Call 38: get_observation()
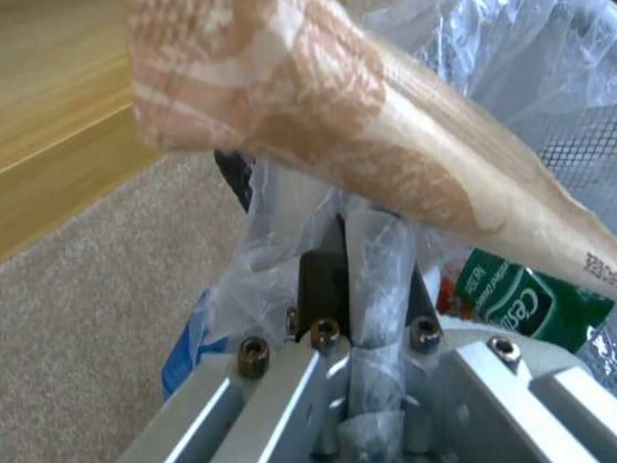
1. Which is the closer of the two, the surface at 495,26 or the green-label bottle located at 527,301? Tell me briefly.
The surface at 495,26, I think.
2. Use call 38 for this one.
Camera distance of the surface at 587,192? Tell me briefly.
185 mm or so.
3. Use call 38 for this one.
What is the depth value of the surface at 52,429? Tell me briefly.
About 335 mm.
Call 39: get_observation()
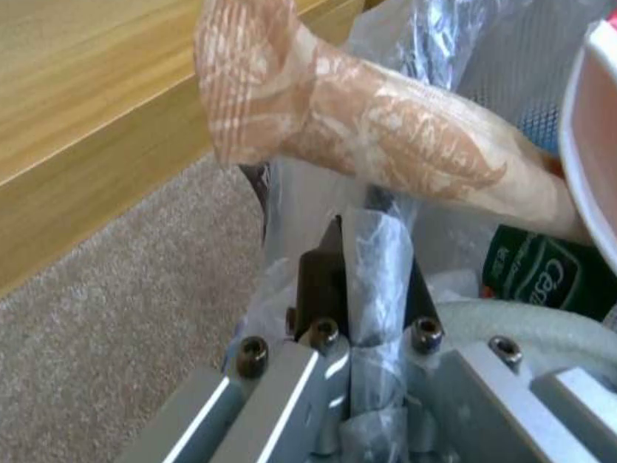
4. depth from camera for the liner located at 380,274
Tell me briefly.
99 mm from the camera.
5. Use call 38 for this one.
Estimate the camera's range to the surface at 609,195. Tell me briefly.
182 mm from the camera.
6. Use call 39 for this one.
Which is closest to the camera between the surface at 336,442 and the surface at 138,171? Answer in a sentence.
That would be the surface at 336,442.
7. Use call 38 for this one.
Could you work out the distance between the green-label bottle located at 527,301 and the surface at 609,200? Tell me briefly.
Roughly 59 mm in a straight line.
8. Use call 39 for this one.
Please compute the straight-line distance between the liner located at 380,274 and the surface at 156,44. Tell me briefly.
273 mm or so.
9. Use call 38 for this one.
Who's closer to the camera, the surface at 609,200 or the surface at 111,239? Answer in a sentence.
It's the surface at 609,200.
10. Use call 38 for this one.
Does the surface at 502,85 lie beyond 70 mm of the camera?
Yes
